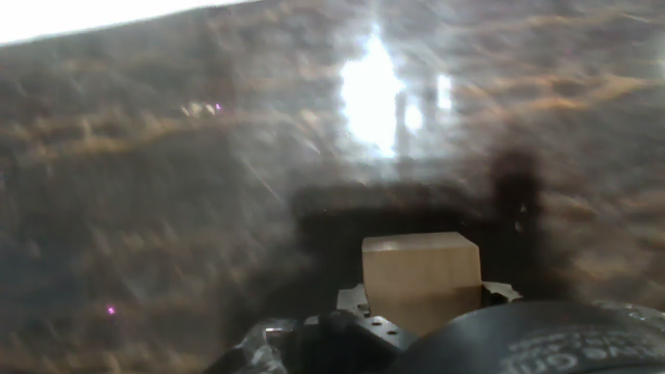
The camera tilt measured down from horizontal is 84°.
